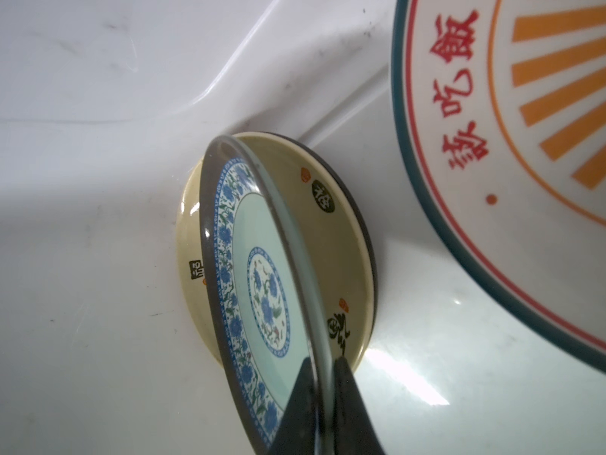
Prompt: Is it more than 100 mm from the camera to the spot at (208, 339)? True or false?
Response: true

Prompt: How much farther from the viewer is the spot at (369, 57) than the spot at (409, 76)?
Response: My estimate is 33 mm.

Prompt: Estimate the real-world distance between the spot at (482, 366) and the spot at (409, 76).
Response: About 119 mm.

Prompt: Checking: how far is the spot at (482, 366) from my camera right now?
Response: Roughly 110 mm.

